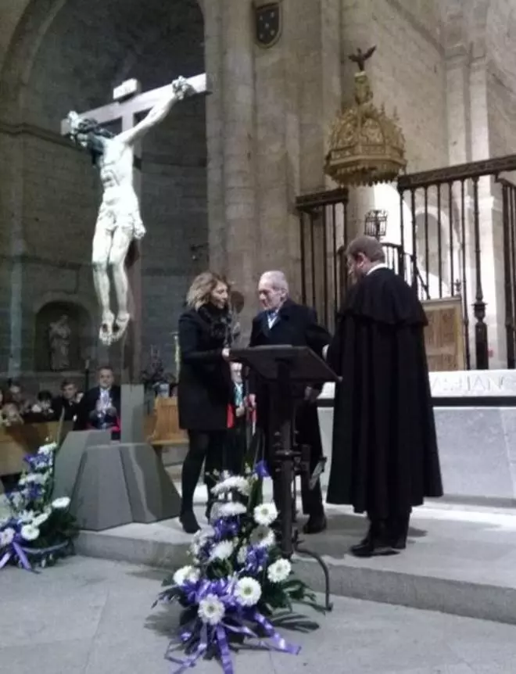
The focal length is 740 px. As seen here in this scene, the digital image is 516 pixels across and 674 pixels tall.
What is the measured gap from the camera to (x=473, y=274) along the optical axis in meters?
14.2

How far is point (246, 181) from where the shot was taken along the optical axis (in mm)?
9414

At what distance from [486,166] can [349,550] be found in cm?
491

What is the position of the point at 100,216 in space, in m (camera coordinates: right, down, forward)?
(-1.15, -0.88, 5.42)

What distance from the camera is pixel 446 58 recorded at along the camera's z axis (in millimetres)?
15695

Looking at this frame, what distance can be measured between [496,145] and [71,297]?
973 cm

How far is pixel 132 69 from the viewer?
15773 millimetres

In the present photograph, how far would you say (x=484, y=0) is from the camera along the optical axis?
1550 centimetres

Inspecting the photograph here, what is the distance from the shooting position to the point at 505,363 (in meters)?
13.7

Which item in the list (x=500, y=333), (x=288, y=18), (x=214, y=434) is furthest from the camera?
(x=500, y=333)

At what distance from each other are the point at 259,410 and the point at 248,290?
5055mm

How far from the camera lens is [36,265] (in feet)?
46.7

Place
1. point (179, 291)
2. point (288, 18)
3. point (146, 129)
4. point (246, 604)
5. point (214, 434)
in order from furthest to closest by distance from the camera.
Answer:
point (179, 291) → point (288, 18) → point (146, 129) → point (214, 434) → point (246, 604)

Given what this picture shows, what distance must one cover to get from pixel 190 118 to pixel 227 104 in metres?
7.78

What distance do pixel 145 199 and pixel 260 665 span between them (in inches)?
575

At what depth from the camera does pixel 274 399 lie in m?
3.33

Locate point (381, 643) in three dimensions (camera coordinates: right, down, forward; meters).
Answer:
(0.48, 1.19, 2.86)

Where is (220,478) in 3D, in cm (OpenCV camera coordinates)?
(-17, 66, 344)

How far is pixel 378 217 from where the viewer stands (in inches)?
355

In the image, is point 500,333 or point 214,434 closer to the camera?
point 214,434

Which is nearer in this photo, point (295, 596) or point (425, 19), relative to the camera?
point (295, 596)

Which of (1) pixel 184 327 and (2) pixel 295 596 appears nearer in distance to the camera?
(2) pixel 295 596

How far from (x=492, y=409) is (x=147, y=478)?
239 cm
